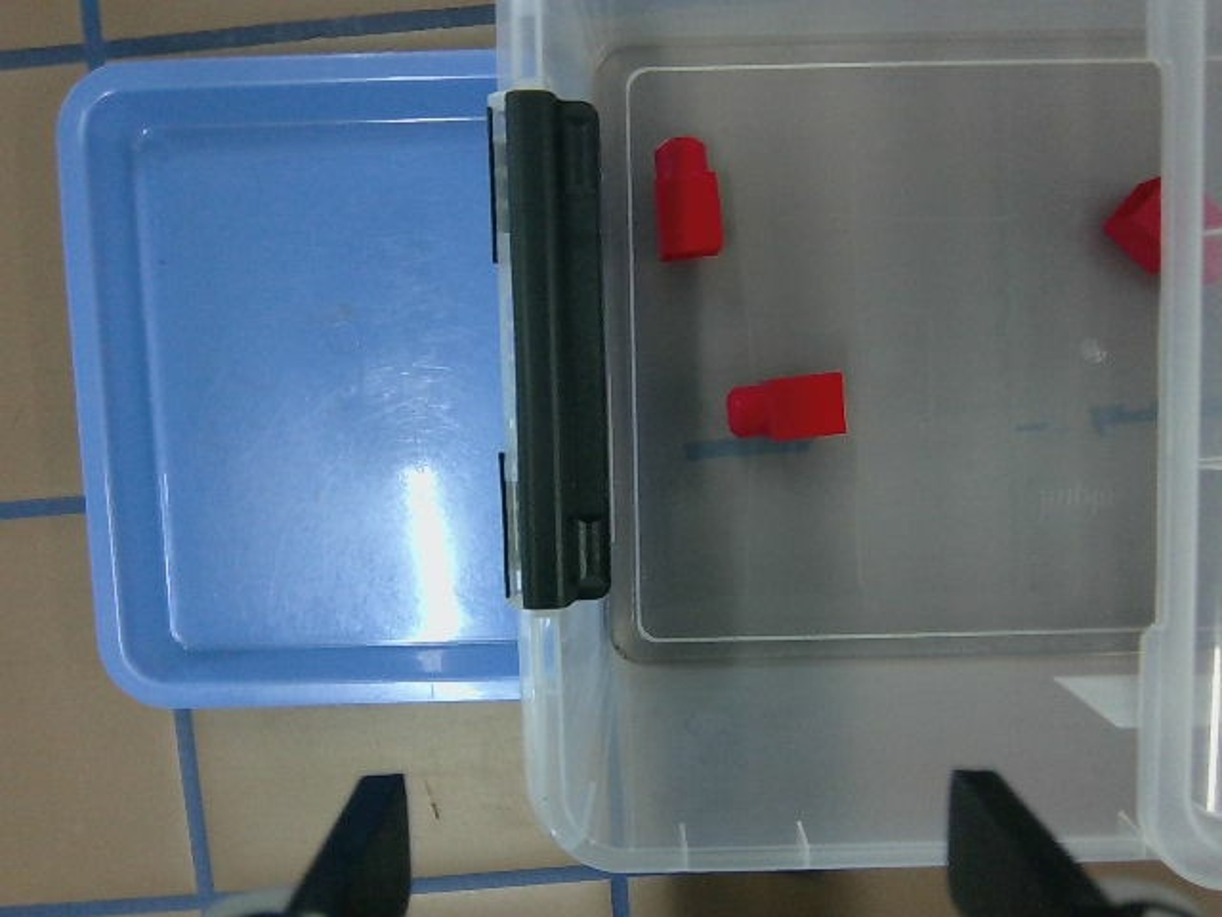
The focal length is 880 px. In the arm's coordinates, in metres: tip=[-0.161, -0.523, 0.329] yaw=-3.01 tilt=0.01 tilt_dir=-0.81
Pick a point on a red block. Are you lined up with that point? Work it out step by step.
Red block: pixel (787, 409)
Where the gripper would land: (643, 510)
Offset right in the image ≈ 0.072 m
Offset up in the image ≈ 0.056 m
Image right, in the arm's axes = (cos(yaw), sin(yaw)) = (cos(-3.01), sin(-3.01)) = (-0.991, -0.131)
Image up, in the arm's axes = (-sin(yaw), cos(yaw)) = (0.131, -0.991)
Move = offset right × image right + offset up × image up = 0.072 × (-0.991, -0.131) + 0.056 × (0.131, -0.991) = (-0.064, -0.065) m
Goal = tip + move = (-0.161, -0.523) + (-0.064, -0.065) = (-0.225, -0.588) m
Distance to move = √((-0.064)² + (-0.065)²) = 0.091 m
Lined up (within 0.02 m)? 0.091 ≥ 0.02, so no
